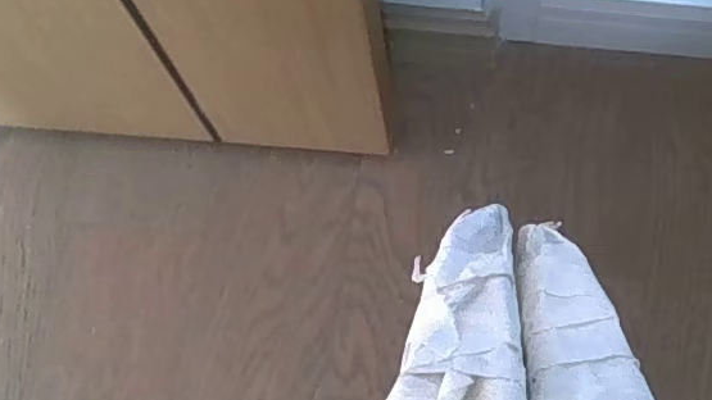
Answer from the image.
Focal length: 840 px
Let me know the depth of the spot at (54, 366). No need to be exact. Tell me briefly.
77 cm from the camera.
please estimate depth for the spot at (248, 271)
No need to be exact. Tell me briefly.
About 79 cm.
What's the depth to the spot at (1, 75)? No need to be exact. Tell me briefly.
73 cm.
